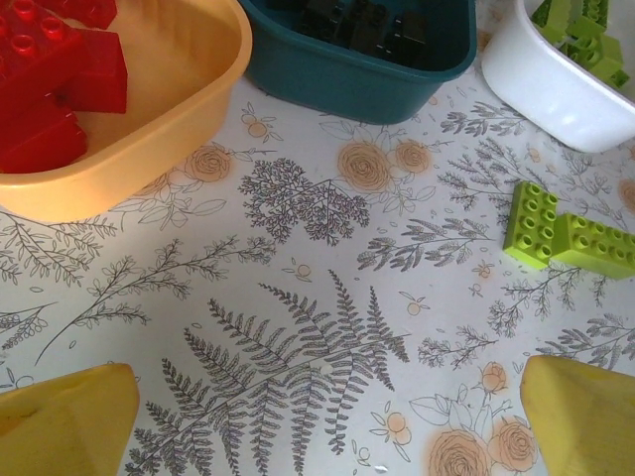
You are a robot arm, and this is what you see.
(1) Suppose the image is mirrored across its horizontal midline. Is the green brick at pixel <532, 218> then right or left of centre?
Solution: right
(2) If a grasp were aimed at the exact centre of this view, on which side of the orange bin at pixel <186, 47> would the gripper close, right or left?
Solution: right
